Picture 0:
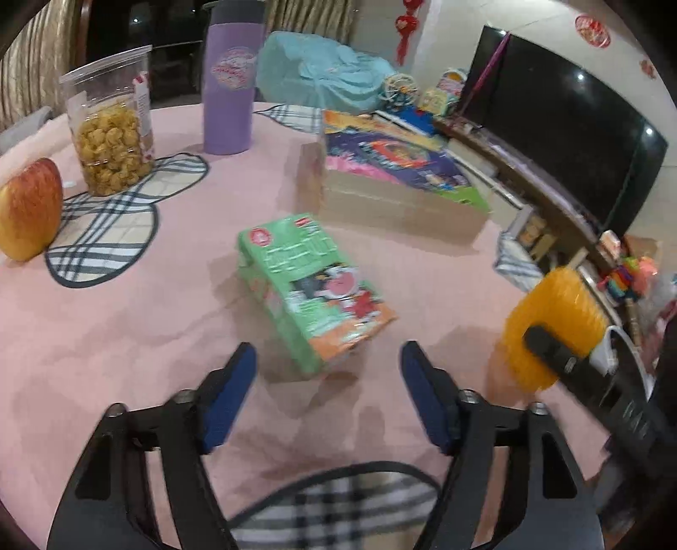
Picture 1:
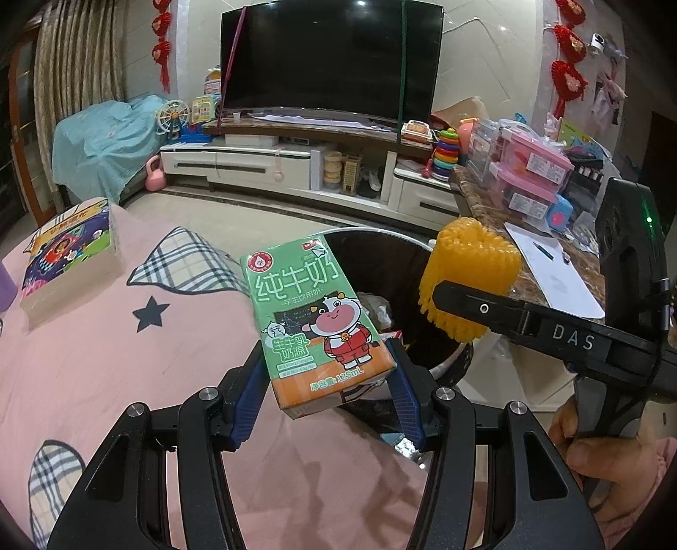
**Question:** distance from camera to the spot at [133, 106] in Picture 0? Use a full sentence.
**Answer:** The spot at [133, 106] in Picture 0 sits 15.1 centimeters from the camera.

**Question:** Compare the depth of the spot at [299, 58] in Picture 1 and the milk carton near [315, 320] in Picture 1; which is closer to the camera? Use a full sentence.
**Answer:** Depth-wise, of the spot at [299, 58] in Picture 1 and the milk carton near [315, 320] in Picture 1, the nearer is the milk carton near [315, 320] in Picture 1.

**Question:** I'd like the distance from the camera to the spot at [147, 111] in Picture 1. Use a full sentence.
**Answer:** The camera's distance to the spot at [147, 111] in Picture 1 comes out to 119.1 centimeters.

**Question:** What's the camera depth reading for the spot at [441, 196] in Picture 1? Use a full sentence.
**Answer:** The depth of the spot at [441, 196] in Picture 1 is 102.0 centimeters.

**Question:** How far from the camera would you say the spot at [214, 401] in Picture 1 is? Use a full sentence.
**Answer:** Seen from the camera, the spot at [214, 401] in Picture 1 lies at a depth of 7.2 centimeters.

